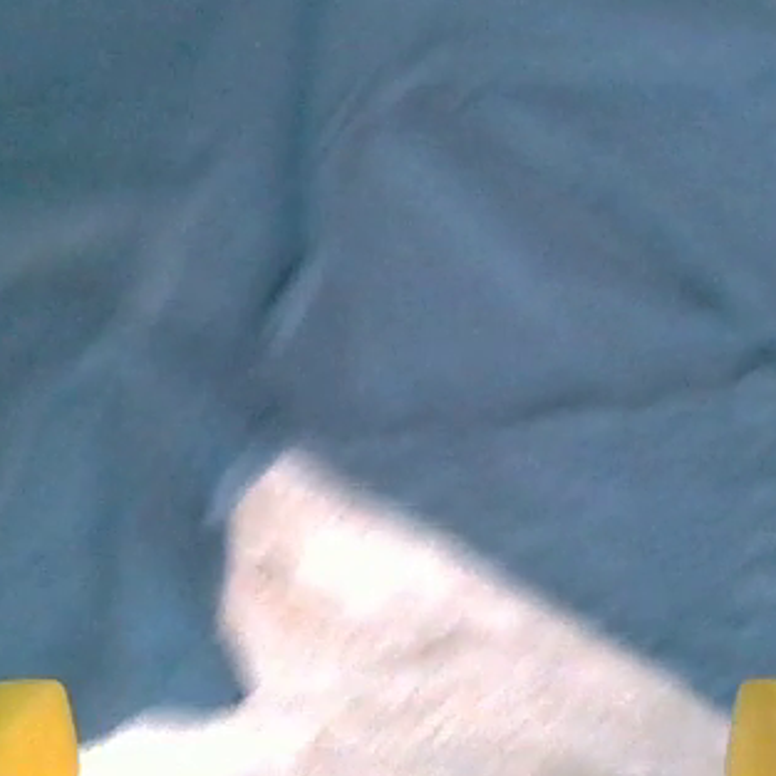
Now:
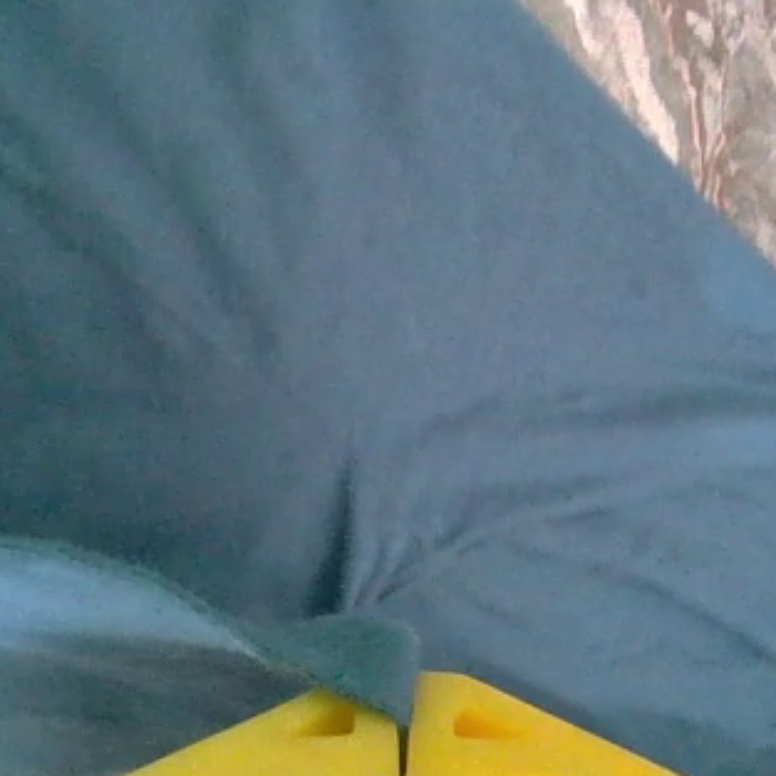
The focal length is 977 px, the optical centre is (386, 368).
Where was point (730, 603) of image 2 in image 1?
[639, 343]
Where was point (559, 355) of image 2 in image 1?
[437, 66]
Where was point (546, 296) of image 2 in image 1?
[418, 2]
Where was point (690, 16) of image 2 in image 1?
out of view
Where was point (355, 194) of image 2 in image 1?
out of view
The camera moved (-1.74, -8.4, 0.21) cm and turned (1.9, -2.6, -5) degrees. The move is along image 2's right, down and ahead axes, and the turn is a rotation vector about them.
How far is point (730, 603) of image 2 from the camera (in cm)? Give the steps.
Same point in image 1: (639, 343)
Lens distortion: small
Without the rotation = (639, 343) rotated by (-1.9, 2.6, 5) degrees = (687, 400)
Shift in y = 400 − 603 = -203 px
Pixels from centre = 400 − 368 = 32 px
Depth = (focal length × move down − pixels from centre × move ahead) / shift = (977 × (-8.4) − 32 × 0.21) / (-203) = (-8206.8 − 6.72) / (-203) = -8213.52 / (-203) = 40.5 cm
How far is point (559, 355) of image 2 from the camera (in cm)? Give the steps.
Same point in image 1: (437, 66)
Lens distortion: small
Without the rotation = (437, 66) rotated by (-1.9, 2.6, 5) degrees = (505, 107)
Shift in y = 107 − 355 = -248 px
Pixels from centre = 107 − 368 = -261 px
Depth = (focal length × move down − pixels from centre × move ahead) / shift = (977 × (-8.4) − (-261) × 0.21) / (-248) = (-8206.8 − (-54.81)) / (-248) = -8151.99 / (-248) = 32.9 cm
